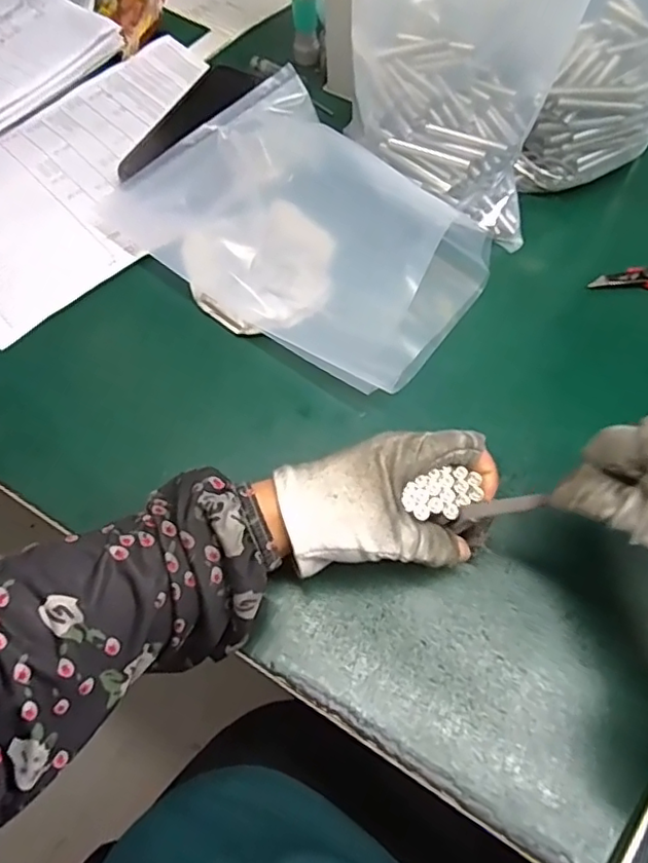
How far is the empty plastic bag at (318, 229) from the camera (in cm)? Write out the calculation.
Opposite edges: (182, 138), (434, 349)
Actual size ≈ 23.7 cm
Apparent size = √((434 - 182)² + (349 - 138)²) = 329 px
Focal length ≈ 600 px
Depth = focal length × actual size / apparent size = 600 × 23.7 / 329 = 43.2 cm
